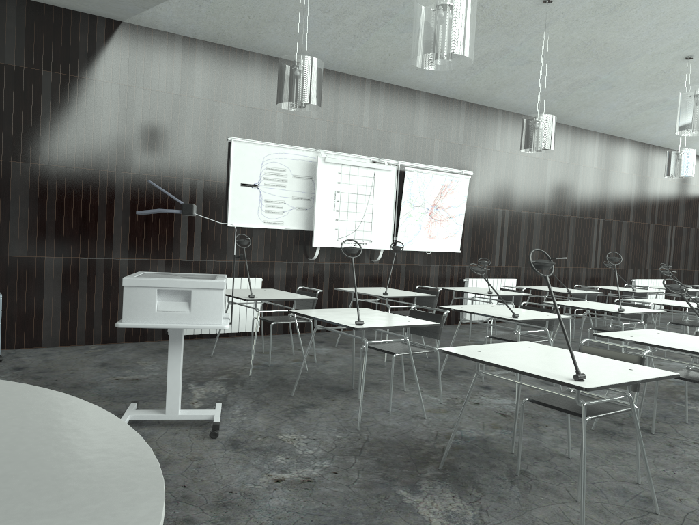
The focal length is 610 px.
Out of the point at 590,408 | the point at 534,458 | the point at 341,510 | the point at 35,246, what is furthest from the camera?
the point at 35,246

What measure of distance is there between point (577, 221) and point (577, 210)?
186mm

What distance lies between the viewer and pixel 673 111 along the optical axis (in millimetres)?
10026

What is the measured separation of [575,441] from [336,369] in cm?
232

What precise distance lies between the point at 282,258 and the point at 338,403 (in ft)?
10.2

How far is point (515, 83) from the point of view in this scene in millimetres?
8384

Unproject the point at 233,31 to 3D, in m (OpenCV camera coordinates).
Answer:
(-1.24, -2.48, 6.49)

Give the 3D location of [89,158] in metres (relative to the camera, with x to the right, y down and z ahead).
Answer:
(-2.57, -1.03, 5.97)

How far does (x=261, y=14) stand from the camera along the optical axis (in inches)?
247

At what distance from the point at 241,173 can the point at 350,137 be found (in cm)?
160

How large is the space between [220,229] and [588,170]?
22.3ft

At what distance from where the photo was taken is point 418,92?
27.1 feet

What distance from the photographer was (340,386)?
4906mm

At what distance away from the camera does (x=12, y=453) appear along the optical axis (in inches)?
47.7

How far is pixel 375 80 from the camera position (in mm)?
7872

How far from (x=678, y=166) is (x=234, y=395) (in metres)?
6.74

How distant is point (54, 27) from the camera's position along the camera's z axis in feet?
18.9

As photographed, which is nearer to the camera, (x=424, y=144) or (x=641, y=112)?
(x=424, y=144)

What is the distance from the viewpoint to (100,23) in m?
6.00

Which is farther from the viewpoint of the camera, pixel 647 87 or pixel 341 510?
pixel 647 87

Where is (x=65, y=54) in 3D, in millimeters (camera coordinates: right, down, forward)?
(-2735, -2000, 5824)

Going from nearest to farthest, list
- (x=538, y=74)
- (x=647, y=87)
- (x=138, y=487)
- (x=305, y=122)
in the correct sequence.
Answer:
(x=138, y=487), (x=305, y=122), (x=538, y=74), (x=647, y=87)

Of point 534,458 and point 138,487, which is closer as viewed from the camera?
point 138,487
